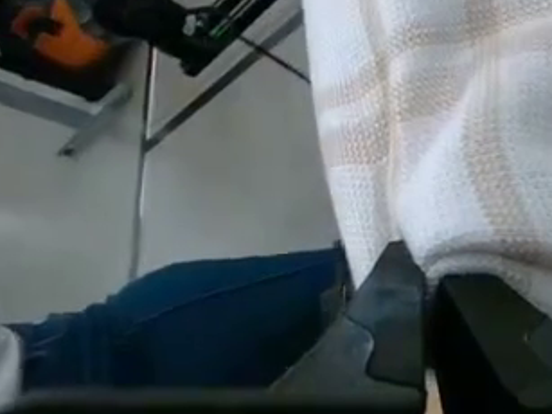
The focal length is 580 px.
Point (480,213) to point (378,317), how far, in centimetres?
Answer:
3.1cm
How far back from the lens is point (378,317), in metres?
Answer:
0.073m
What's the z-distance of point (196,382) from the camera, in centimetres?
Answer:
68.0cm
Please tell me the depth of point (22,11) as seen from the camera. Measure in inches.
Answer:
120.0in
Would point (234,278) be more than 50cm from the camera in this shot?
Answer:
Yes
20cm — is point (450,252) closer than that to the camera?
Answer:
Yes
